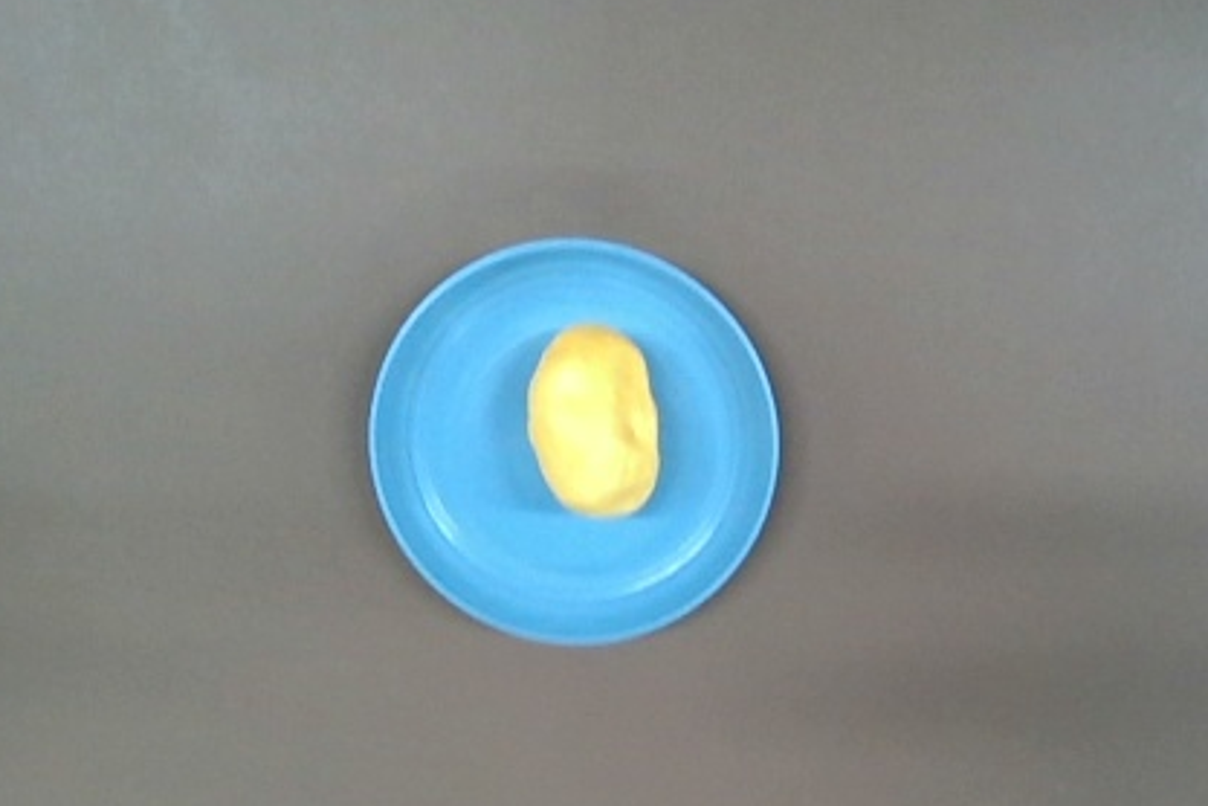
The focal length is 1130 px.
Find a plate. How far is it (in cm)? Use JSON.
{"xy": [441, 514], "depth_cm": 56.5}
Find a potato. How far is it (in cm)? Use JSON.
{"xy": [592, 418], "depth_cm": 50.4}
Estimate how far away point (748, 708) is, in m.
0.61
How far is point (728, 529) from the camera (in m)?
0.57
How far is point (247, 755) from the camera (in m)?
0.60
